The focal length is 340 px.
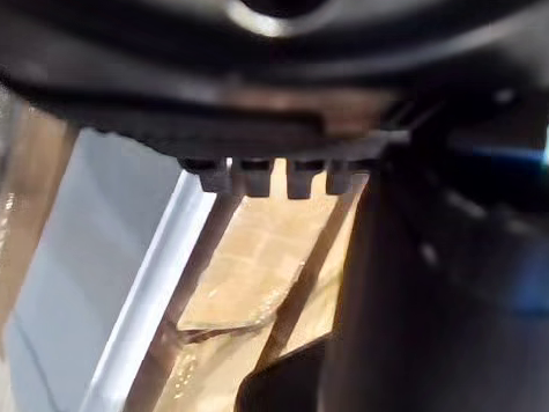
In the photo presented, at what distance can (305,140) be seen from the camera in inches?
2.52

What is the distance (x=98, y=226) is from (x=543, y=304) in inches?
14.67

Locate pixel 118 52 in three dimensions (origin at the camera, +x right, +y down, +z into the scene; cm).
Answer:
(-2.2, -2.1, 4.9)

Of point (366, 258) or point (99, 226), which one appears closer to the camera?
point (366, 258)

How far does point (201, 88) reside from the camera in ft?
0.17

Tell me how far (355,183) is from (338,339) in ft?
0.19

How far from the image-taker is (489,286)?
0.04m

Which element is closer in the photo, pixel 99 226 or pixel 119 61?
pixel 119 61

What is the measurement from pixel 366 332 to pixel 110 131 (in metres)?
0.06

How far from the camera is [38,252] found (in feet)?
1.59

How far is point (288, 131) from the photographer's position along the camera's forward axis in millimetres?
61

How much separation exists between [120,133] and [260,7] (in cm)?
3.3

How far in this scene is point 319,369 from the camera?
0.20m

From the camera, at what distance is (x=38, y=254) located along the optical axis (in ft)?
1.59

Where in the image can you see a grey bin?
[74, 310]

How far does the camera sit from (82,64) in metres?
0.05

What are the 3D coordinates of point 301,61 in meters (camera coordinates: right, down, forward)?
(0.004, -0.020, 0.049)

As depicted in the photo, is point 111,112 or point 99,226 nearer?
point 111,112
